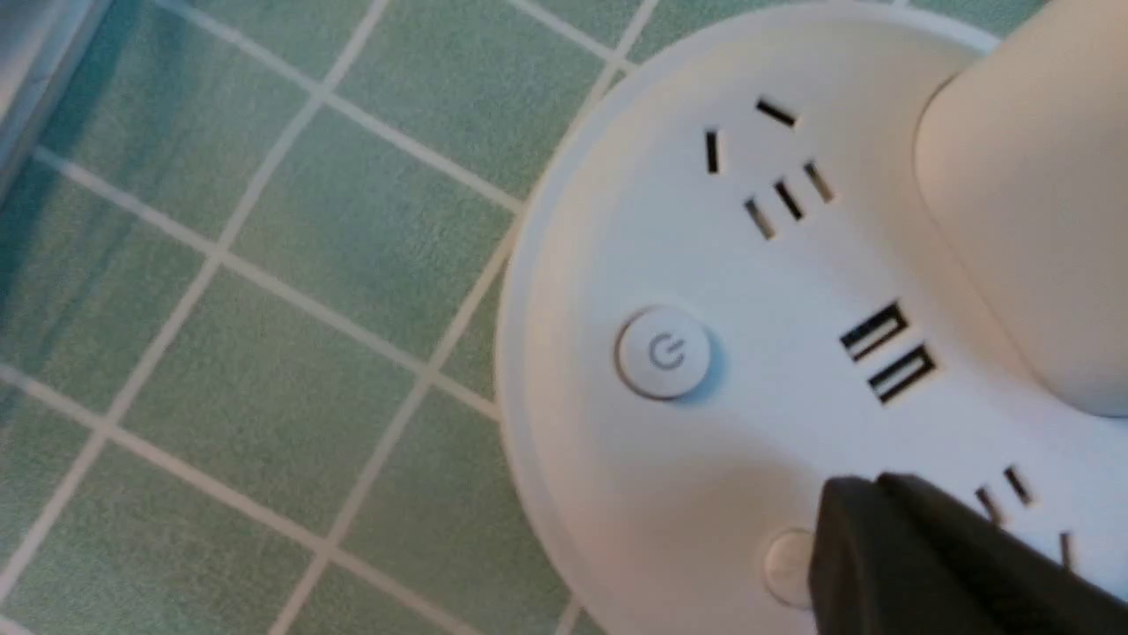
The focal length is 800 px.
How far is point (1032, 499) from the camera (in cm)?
13.7
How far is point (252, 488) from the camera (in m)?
0.15
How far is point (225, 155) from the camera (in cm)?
15.8
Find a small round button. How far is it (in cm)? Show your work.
Location: (664, 340)
Edge pixels: (616, 352), (709, 352)
Span in the image = 709 − 616 = 93 px
Actual span ≈ 1.5 cm
Depth = focal length × actual span ÷ span in the image = 800 × 1.5 ÷ 93 = 12.9 cm
